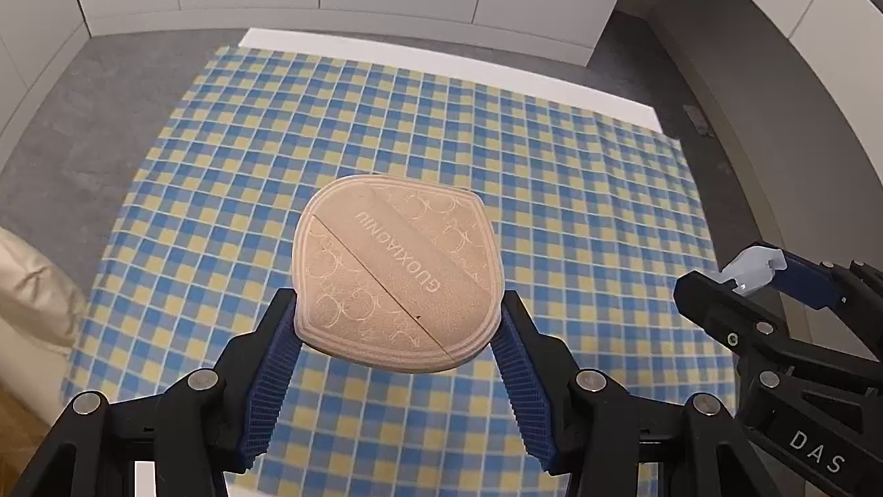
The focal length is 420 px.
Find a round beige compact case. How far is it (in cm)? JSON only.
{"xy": [395, 263], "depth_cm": 11.7}
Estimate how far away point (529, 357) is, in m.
0.087
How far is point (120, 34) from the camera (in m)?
1.179
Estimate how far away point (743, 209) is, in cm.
103.1
